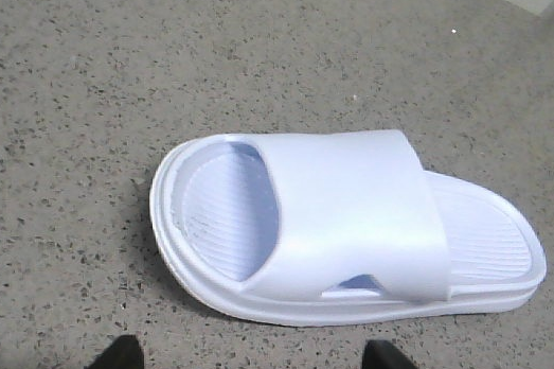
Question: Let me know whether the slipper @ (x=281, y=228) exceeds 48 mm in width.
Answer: yes

